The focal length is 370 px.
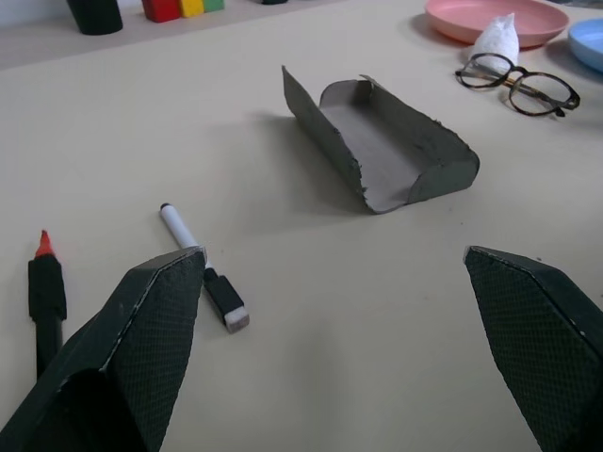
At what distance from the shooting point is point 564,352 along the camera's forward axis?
0.063m

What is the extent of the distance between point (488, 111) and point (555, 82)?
0.112m

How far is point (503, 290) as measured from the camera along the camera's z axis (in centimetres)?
8.4

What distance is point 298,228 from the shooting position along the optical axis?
0.243m

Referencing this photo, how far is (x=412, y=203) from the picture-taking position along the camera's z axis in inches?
10.34

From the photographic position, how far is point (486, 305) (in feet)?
0.303

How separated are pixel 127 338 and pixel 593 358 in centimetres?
7.4

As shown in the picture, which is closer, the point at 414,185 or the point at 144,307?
the point at 144,307

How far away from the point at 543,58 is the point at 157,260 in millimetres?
538

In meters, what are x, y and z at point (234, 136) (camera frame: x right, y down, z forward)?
(-0.058, -0.079, 0.325)

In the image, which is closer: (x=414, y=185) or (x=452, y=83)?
(x=414, y=185)

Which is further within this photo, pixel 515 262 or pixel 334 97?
pixel 334 97

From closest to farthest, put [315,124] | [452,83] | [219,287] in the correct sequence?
[219,287] < [315,124] < [452,83]

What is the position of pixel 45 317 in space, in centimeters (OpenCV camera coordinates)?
(-13.2, 4.7, 18.9)

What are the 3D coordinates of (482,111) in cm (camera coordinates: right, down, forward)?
(17.8, -11.2, 35.9)

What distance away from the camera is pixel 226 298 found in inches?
7.63

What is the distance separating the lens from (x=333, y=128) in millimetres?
245

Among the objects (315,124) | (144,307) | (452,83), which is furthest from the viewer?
(452,83)

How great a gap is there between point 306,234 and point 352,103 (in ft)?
0.552

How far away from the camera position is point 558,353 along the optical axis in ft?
0.212

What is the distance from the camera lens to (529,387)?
0.239ft

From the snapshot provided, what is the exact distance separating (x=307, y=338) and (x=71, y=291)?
0.141 metres
